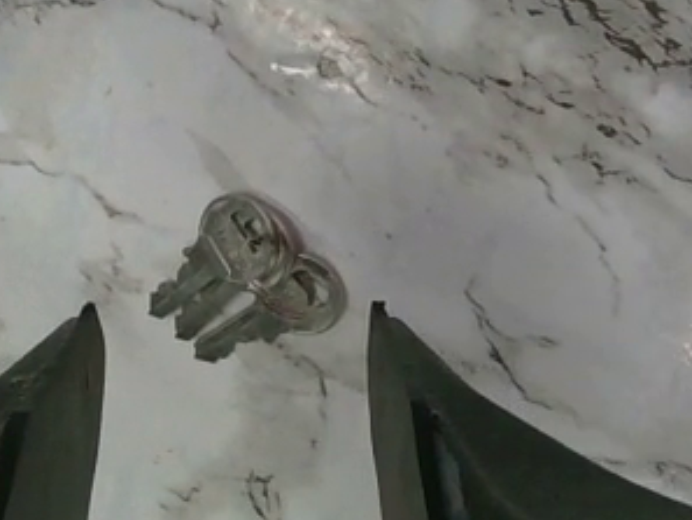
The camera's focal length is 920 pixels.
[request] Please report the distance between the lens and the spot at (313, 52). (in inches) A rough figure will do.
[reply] Roughly 7 inches.
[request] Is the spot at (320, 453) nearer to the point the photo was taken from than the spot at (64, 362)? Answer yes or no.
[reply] No.
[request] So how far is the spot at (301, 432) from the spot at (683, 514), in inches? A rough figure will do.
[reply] Roughly 5 inches.
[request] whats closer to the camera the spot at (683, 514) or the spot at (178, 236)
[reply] The spot at (683, 514).
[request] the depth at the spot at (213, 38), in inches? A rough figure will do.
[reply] Roughly 7 inches.
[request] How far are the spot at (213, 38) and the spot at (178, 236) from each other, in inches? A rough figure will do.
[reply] Roughly 2 inches.
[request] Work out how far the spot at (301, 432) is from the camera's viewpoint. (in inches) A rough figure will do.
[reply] Roughly 8 inches.
